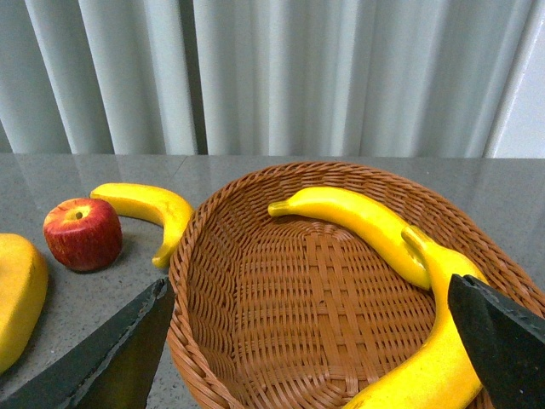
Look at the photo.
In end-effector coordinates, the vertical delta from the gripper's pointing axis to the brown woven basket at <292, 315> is 0.147 m down.
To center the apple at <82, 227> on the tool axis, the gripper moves 0.188 m left and 0.105 m down.
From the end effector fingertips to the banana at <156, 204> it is 0.325 m.
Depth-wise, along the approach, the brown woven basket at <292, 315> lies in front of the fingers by 0.122 m.
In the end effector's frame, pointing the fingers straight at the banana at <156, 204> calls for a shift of 0.144 m left and 0.123 m down.
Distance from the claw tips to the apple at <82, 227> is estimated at 0.287 m.
